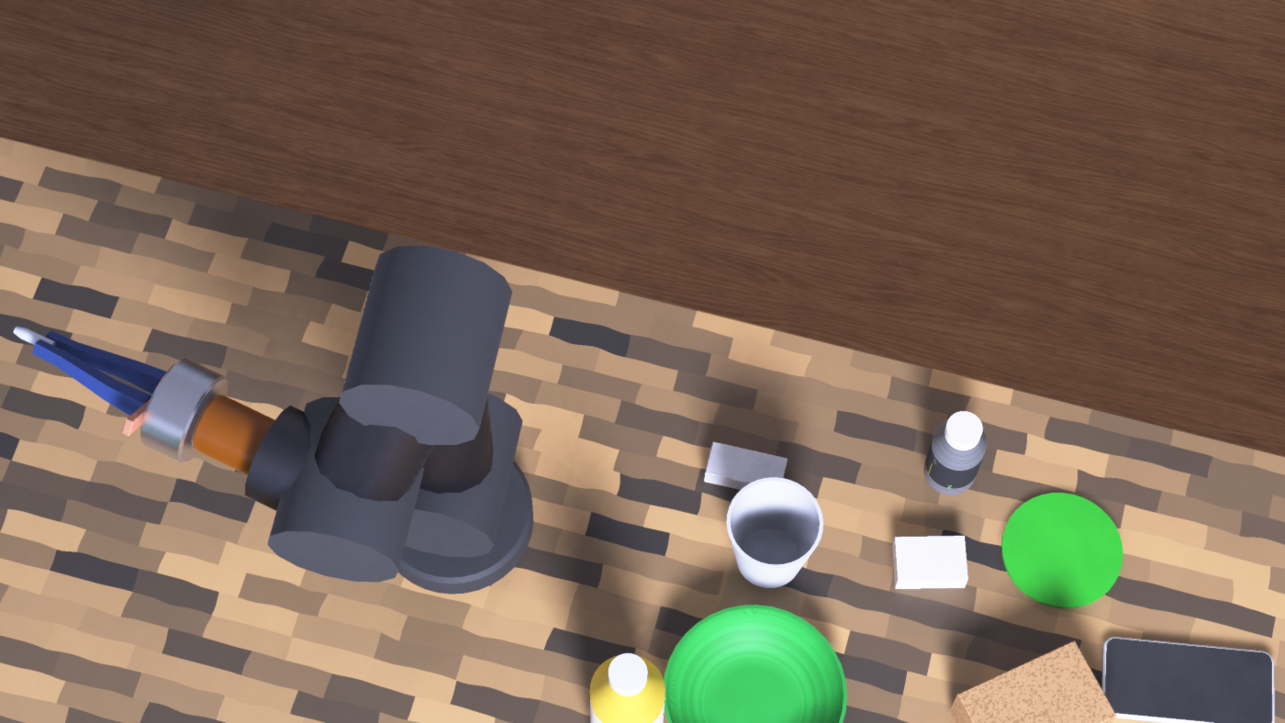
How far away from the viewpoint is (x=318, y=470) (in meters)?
1.81

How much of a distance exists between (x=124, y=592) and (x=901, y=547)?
0.66 m

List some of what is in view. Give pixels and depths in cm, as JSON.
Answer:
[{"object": "bottle", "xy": [627, 691], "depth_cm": 185.2}, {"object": "cup", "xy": [773, 530], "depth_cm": 207.3}]

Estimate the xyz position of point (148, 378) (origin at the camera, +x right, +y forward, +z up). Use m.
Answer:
(-0.385, 1.885, -0.013)

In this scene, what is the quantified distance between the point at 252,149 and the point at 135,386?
0.88 meters

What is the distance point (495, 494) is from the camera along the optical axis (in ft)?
6.36

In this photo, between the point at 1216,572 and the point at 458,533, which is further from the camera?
the point at 1216,572

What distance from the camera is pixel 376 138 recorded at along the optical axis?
2970mm

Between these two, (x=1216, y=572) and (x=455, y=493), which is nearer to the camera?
(x=455, y=493)

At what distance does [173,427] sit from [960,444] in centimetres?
64.4

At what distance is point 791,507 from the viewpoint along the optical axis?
2.03m

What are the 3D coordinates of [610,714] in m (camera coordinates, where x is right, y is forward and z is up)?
(-0.025, 1.886, -0.275)

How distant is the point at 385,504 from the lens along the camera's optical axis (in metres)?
1.81

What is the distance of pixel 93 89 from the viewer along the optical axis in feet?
9.82

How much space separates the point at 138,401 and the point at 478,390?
11.83 inches

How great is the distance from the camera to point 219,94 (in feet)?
9.82

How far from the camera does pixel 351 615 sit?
2.04 m
